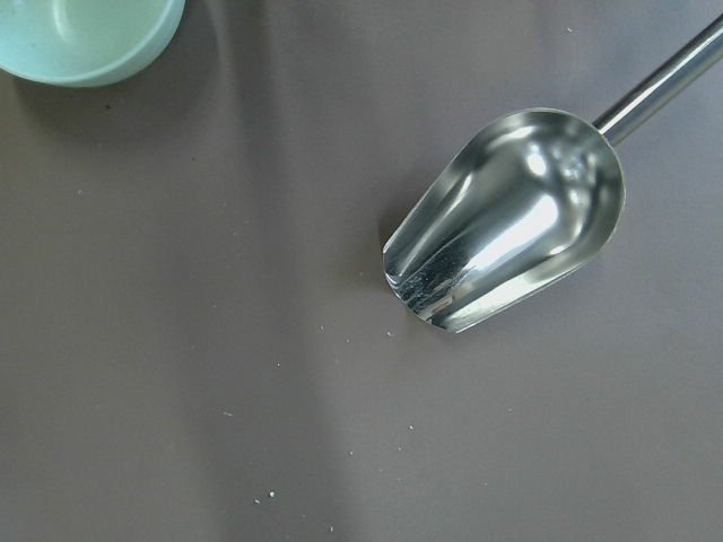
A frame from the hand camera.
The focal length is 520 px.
distance from camera to the spot at (703, 163) ... 328 millimeters
line length the spot at (122, 420) to the spot at (519, 259) ... 275 millimeters
the spot at (122, 420) distance from lens ... 344 millimeters
depth to the spot at (132, 37) ... 326 millimeters
sensor-to-spot at (486, 120) distance ... 331 millimeters
depth at the spot at (519, 259) ... 311 millimeters
